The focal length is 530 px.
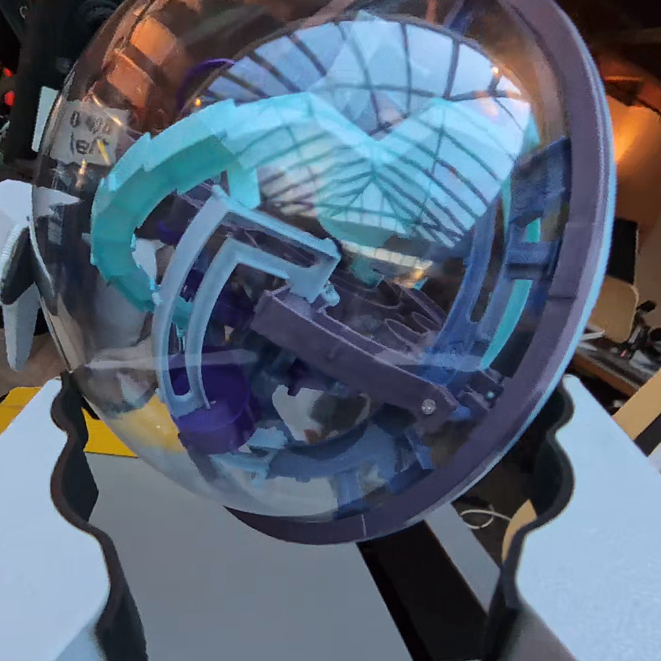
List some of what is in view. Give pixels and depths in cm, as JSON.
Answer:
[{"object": "grey table", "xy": [270, 588], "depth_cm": 45.6}]

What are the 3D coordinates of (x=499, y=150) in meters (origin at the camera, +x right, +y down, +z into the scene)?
(0.033, -0.034, 0.110)

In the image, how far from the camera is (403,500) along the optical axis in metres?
0.11

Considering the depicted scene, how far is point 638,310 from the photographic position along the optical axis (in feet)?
6.51

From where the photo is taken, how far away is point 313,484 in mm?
116

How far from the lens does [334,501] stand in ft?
0.38

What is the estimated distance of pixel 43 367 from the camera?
27.7 cm

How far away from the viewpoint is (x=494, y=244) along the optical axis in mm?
108

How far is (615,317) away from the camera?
6.566ft

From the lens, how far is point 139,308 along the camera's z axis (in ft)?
0.39

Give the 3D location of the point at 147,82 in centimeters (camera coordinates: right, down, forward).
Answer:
(-4.0, -5.2, 12.2)

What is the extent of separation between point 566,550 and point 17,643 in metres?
0.07

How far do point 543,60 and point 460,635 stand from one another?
50.7 centimetres
